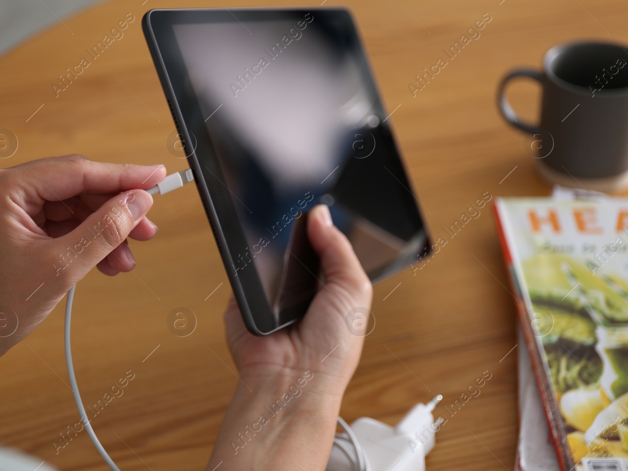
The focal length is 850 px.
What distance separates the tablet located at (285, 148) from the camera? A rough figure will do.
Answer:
53 cm
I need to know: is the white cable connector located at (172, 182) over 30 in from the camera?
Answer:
no
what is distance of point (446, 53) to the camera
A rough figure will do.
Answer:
71 cm
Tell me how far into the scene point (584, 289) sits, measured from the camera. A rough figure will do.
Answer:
53 cm
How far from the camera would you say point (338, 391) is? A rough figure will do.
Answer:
49 cm
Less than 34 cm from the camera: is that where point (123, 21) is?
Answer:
no
